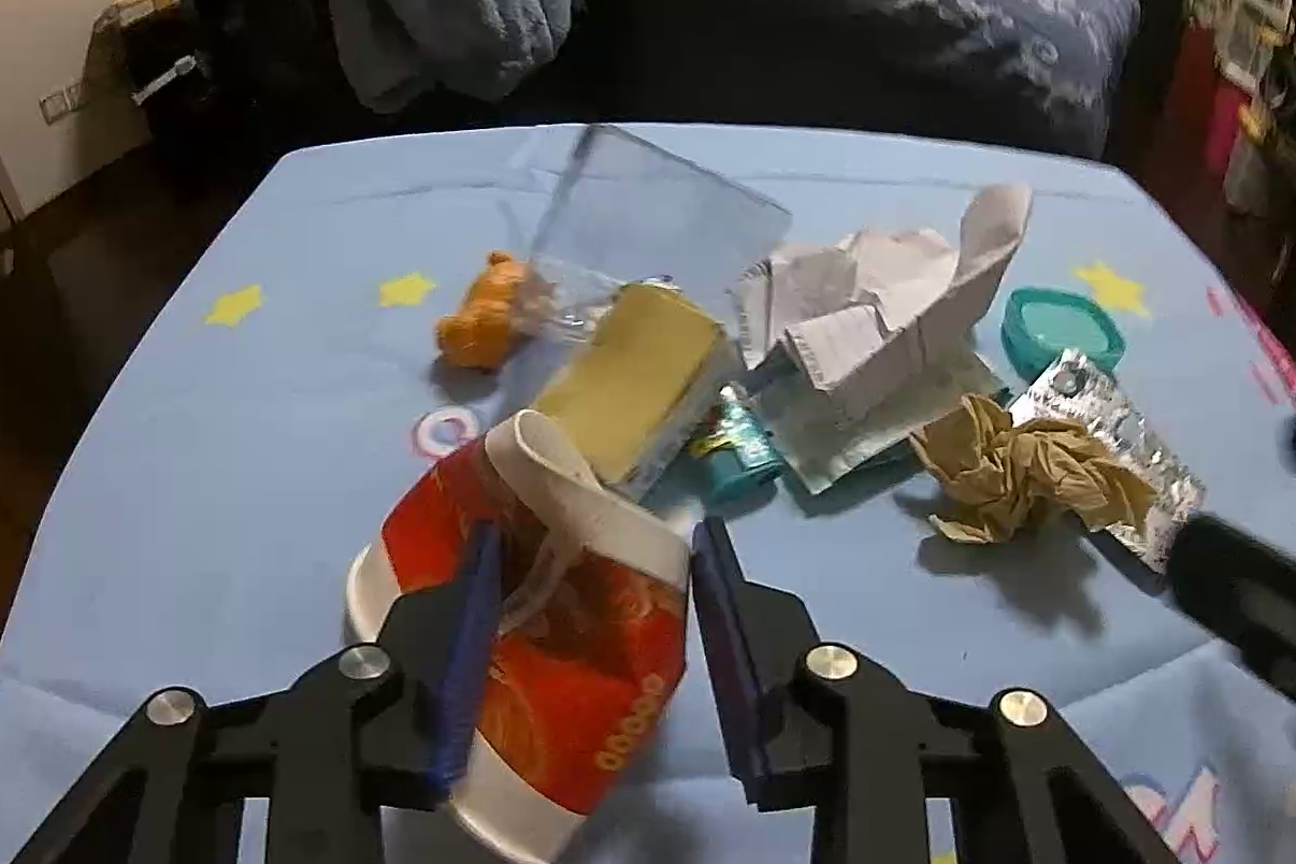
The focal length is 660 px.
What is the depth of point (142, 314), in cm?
113.7
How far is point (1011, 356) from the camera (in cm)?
21.4
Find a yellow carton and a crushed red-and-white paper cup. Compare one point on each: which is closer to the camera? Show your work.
Yellow carton: at (627, 384), depth: about 17.2 cm
Crushed red-and-white paper cup: at (573, 631), depth: about 10.6 cm
Depths: 10.6 < 17.2
Closer: crushed red-and-white paper cup
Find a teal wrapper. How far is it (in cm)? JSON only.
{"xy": [734, 454], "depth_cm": 17.5}
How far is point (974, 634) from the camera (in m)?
0.14
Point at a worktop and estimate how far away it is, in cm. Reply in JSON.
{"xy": [197, 448], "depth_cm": 19.5}
